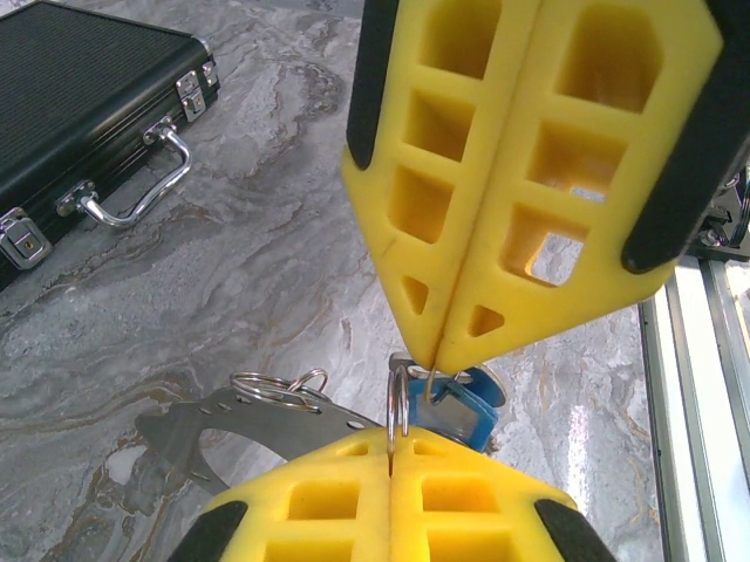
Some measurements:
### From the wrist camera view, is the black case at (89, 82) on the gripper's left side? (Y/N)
Y.

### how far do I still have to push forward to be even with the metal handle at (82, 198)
Roughly 0.260 m ahead of the tips.

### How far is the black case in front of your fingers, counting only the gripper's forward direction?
About 0.332 m, forward only.

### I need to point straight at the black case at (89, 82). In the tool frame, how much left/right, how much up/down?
Move the gripper 0.242 m left and 0.059 m up.

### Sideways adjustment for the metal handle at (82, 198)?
0.226 m left, approximately.

